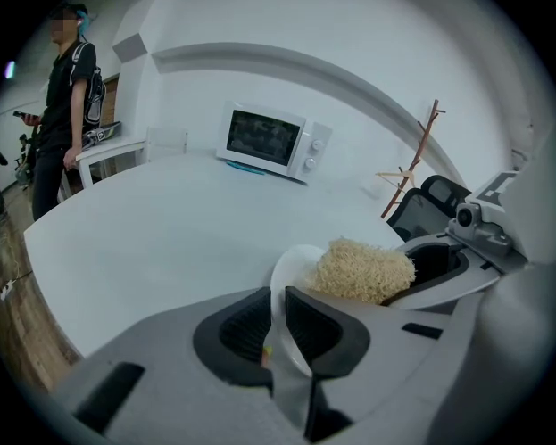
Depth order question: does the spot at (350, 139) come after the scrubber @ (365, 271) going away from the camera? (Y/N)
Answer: Y
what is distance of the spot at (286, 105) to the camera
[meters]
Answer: 0.722
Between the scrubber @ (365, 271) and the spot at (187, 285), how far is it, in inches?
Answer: 6.4
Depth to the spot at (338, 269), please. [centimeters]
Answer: 9.8
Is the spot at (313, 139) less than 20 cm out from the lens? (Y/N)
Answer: N
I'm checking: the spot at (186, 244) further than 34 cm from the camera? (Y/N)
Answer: N
